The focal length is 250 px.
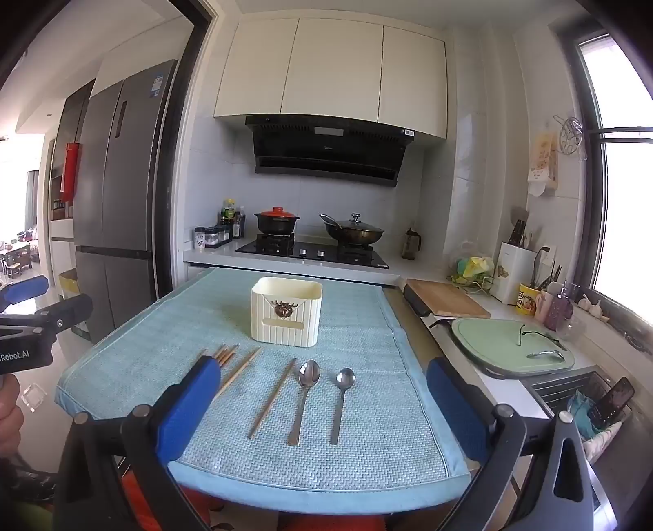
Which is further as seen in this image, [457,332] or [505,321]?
[505,321]

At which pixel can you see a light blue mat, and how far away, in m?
(367, 458), 0.301 m

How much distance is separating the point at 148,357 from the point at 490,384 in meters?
0.706

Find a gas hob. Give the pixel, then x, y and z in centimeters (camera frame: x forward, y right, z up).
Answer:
(314, 251), at (131.2, -4.1, 16.3)

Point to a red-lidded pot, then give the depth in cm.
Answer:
(278,223), 128.0 cm

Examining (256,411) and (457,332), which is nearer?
(256,411)

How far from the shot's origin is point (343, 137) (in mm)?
1235

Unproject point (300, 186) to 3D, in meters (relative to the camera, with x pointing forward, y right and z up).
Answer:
(1.537, -0.140, 0.620)

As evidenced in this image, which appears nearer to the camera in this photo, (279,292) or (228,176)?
(279,292)

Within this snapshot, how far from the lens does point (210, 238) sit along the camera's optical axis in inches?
47.10

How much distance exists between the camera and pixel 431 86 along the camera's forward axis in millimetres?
960

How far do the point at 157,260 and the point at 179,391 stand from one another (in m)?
1.226

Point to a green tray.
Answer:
(512, 345)

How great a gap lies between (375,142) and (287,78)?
0.616m

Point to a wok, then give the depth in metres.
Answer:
(353, 233), 1.222 metres

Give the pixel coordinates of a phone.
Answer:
(616,402)

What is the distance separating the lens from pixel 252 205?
1.576m

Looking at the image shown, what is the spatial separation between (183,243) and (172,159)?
411 millimetres

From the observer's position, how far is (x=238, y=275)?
3.373 ft

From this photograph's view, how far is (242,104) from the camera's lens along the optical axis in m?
1.039

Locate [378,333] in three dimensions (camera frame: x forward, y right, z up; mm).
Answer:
(684, 156, -143)

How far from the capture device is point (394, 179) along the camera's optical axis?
140.7 centimetres

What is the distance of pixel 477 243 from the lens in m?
1.067
